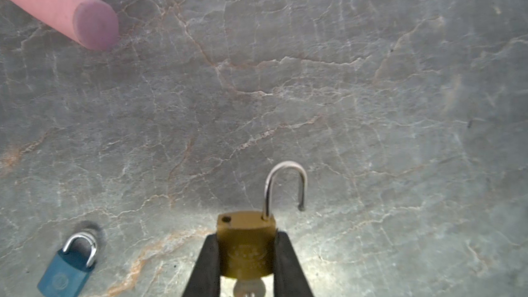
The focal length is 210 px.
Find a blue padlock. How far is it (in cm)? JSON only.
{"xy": [67, 273], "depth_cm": 13.3}
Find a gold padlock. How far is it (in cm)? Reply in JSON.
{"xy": [247, 229], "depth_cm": 8.6}
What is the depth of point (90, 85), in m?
0.15
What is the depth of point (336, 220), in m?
0.14
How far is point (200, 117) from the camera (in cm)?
14.5
